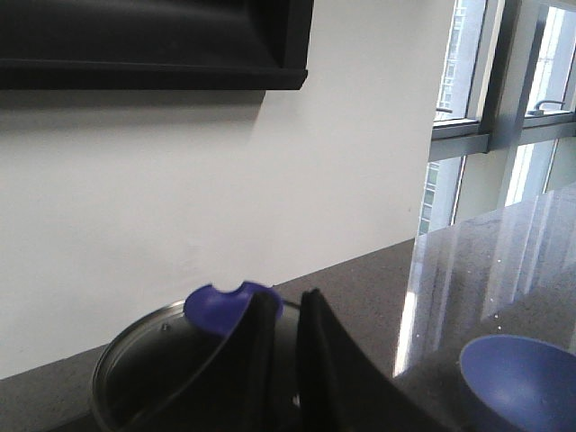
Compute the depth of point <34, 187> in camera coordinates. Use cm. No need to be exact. 42
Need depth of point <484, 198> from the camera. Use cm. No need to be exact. 167
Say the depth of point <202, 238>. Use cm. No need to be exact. 56
